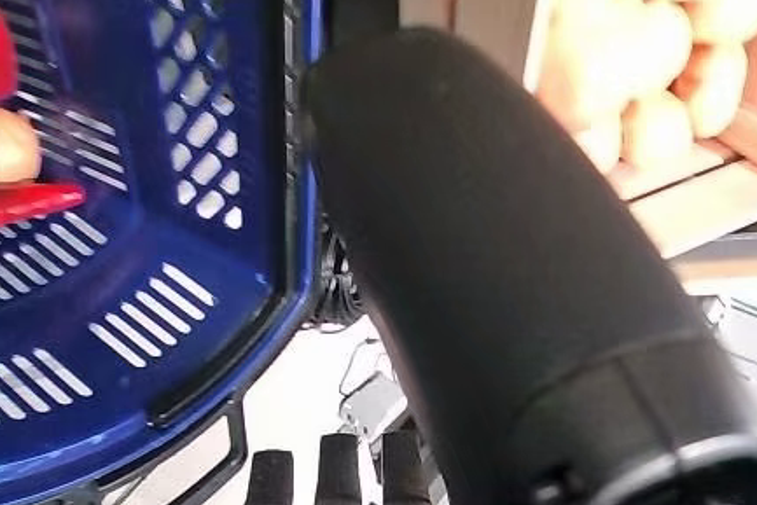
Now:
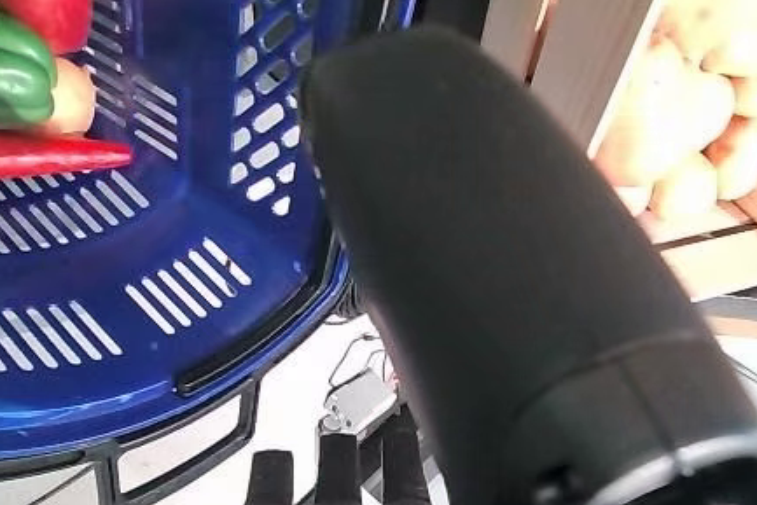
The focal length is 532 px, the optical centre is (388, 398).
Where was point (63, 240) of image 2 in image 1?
[24, 289]
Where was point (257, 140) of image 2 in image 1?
[197, 155]
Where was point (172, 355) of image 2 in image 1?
[144, 388]
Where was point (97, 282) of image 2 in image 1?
[61, 326]
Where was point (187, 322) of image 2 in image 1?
[157, 352]
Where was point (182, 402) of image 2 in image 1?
[160, 434]
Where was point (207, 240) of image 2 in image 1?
[167, 266]
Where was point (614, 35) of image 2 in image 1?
out of view
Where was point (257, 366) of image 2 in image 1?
[235, 385]
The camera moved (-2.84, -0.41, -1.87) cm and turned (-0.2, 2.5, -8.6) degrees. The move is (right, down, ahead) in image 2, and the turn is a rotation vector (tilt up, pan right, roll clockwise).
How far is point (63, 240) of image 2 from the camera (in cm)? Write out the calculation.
In image 1: (24, 289)
Lens distortion: small
Without the rotation = (24, 289) rotated by (0.2, -2.5, 8.6) degrees = (10, 227)
Parallax in x = 10 - 63 = -53 px
Pixels from centre = 10 - 388 = -378 px
Depth = (focal length * move right - pixels from centre * move ahead) / parallax = (532 * (-2.84) - (-378) * (-1.87)) / (-53) = (-1510.88 - 706.86) / (-53) = -2217.74 / (-53) = 41.8 cm
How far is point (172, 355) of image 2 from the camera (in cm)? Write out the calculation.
In image 1: (144, 388)
Lens distortion: small
Without the rotation = (144, 388) rotated by (0.2, -2.5, 8.6) degrees = (120, 347)
Parallax in x = 120 - 172 = -52 px
Pixels from centre = 120 - 388 = -268 px
Depth = (focal length * move right - pixels from centre * move ahead) / parallax = (532 * (-2.84) - (-268) * (-1.87)) / (-52) = (-1510.88 - 501.16) / (-52) = -2012.04 / (-52) = 38.7 cm
